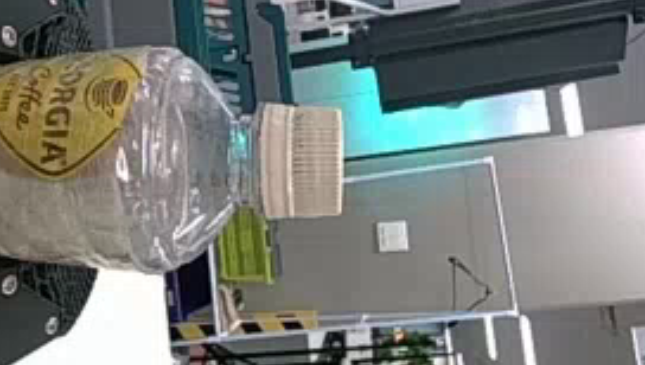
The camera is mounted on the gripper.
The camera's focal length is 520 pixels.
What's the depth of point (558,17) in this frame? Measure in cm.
Approx. 144.9 cm.
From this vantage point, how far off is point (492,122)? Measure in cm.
Approx. 228.7 cm.
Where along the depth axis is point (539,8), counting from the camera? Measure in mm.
Approx. 1478 mm.
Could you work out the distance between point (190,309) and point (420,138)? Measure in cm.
Approx. 120.8 cm.
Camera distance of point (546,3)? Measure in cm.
Approx. 149.2 cm.
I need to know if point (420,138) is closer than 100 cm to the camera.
No.
